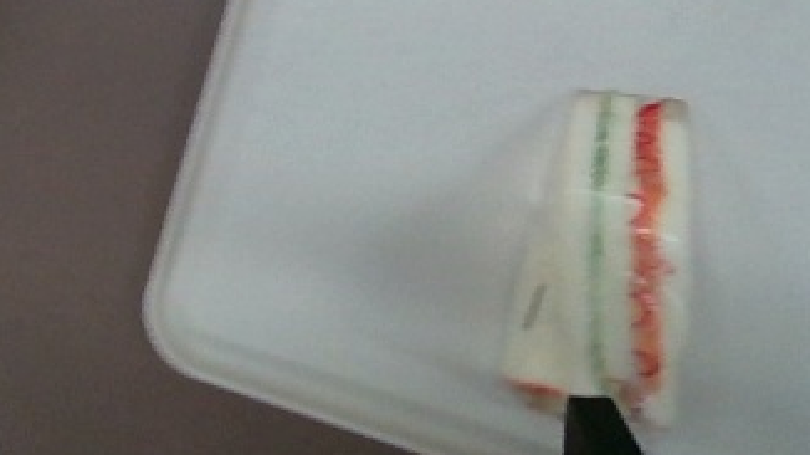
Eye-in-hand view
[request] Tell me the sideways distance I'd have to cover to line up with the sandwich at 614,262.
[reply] right: 11.1 centimeters
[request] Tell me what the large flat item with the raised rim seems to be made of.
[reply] Probably plastic
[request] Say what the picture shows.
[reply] The picture shows a sandwich with red and green fillings on a whitish tray, with a dark gripper tip at the bottom edge.
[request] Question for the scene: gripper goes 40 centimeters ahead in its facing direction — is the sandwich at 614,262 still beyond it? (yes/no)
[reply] no
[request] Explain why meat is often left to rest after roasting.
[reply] Resting lets the juices settle back through the meat, so less runs out when it is carved.
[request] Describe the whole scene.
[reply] A wrapped sandwich with layers of white bread and red and green fillings lies on a pale tray with a rounded corner. The tray sits on a plain brownish surface, and a dark gripper tip pokes in at the bottom edge. The picture is slightly blurry.
